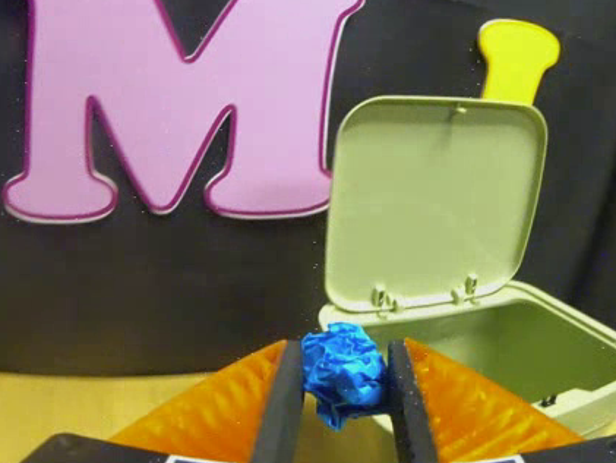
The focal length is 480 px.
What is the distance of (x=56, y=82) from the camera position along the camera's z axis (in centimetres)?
36.1

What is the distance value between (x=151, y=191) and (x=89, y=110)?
108 millimetres

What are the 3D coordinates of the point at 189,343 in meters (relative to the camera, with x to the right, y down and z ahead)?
(-0.149, 0.166, 0.570)

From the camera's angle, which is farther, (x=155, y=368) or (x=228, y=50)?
(x=155, y=368)

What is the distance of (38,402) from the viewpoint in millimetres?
527

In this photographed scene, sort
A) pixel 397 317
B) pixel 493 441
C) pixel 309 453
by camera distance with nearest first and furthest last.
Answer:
pixel 493 441, pixel 397 317, pixel 309 453

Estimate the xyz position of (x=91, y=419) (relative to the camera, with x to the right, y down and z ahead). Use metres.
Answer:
(-0.278, 0.293, 0.521)

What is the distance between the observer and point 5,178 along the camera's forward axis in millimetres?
382

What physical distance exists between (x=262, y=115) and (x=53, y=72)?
0.699 feet

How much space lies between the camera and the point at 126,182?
0.435 m

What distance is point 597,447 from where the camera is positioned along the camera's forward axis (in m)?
0.068

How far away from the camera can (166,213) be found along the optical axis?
466 mm

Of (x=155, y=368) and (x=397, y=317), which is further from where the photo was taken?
(x=155, y=368)

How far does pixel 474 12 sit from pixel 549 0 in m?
0.172

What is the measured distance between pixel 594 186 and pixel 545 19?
15.38 inches

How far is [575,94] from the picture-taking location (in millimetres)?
645

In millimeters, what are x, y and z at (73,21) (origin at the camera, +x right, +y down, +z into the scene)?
(-216, -199, 341)

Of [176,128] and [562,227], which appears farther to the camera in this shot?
[562,227]

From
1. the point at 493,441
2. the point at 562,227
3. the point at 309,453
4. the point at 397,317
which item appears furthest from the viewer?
the point at 562,227

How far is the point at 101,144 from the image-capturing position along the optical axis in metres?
0.407

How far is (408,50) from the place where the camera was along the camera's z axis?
0.480 meters

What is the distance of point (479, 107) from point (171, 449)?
347mm

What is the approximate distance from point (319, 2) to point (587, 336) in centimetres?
43.8
